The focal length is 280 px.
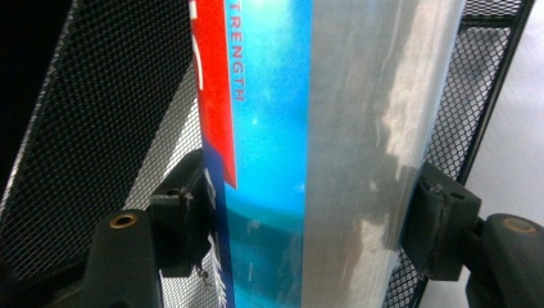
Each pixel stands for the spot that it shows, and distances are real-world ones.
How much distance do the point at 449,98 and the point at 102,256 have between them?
0.196 meters

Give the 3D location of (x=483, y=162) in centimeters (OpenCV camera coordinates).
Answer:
(12.4, 0.4, 16.1)

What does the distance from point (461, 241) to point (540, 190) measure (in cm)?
12.1

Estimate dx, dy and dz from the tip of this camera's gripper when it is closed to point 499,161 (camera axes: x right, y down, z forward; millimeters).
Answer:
(121, -5, 45)

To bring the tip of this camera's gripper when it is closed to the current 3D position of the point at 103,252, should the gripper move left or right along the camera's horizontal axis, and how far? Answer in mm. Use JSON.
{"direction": "left", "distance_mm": 44}

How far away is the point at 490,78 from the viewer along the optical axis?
6.38 inches

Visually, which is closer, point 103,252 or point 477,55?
point 103,252

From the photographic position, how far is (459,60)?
0.173m

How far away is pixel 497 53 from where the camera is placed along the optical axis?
16.0 centimetres

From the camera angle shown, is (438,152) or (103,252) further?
(438,152)

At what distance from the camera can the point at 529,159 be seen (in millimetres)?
150

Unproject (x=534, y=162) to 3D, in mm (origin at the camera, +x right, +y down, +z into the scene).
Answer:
(142, 4, 149)

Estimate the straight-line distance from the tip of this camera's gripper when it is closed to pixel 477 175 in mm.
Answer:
122

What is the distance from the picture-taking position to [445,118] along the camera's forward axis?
17.2cm

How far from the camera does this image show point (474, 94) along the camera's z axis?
0.164m

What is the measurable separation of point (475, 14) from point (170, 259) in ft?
0.692

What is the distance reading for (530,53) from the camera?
0.159 metres

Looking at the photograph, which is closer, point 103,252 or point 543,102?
point 103,252

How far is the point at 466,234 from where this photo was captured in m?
0.068

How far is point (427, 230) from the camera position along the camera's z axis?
7.3cm

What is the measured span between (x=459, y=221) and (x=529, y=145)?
5.04 inches

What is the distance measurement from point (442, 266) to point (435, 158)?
0.372 feet

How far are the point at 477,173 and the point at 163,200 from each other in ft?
0.570

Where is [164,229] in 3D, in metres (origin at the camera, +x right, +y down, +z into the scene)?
(-0.027, 0.019, 0.071)
